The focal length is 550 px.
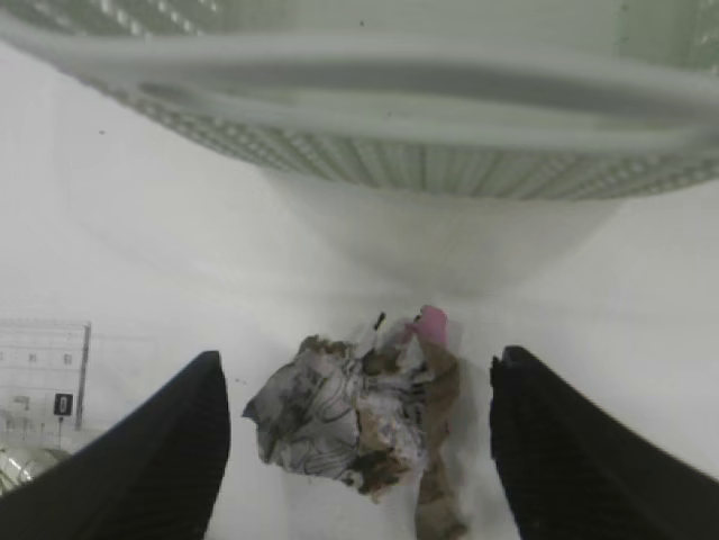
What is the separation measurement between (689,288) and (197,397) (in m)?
0.117

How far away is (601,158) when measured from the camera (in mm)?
75

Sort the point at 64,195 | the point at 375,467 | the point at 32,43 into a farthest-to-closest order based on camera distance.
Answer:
1. the point at 64,195
2. the point at 375,467
3. the point at 32,43

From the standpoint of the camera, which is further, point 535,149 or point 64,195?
point 64,195

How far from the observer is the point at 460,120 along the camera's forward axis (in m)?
0.147

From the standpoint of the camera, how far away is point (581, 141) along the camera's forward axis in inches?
2.70

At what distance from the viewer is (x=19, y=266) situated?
0.159m

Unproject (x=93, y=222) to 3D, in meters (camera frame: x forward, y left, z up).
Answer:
(0.158, 0.076, 0.008)

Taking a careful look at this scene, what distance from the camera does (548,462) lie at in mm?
89

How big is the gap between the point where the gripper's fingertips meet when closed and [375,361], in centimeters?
0.5

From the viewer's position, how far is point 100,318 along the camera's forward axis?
153 mm

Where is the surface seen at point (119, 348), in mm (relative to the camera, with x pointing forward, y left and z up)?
(151, 66, -27)

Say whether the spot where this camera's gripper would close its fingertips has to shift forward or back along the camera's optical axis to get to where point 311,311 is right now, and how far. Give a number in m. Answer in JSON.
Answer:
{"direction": "forward", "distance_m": 0.026}

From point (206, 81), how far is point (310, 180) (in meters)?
0.088

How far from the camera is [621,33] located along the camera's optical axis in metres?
0.145

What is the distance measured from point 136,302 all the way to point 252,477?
0.186ft

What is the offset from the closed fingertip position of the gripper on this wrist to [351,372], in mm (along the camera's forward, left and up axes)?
(10, 1, -4)

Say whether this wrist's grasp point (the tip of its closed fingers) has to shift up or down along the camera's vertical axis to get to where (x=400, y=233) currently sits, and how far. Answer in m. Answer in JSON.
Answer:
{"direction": "up", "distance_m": 0.030}

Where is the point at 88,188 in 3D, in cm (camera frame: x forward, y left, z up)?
(16.0, 7.9, 1.8)

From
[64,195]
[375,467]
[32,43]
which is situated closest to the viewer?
[32,43]

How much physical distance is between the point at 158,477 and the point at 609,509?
0.062m

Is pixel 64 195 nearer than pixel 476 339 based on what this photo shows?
No

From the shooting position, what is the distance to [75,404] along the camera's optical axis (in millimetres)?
130

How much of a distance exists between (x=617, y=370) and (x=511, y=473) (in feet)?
0.153

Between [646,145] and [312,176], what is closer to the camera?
[646,145]

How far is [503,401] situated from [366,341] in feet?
0.134

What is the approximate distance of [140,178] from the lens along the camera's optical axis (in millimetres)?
159
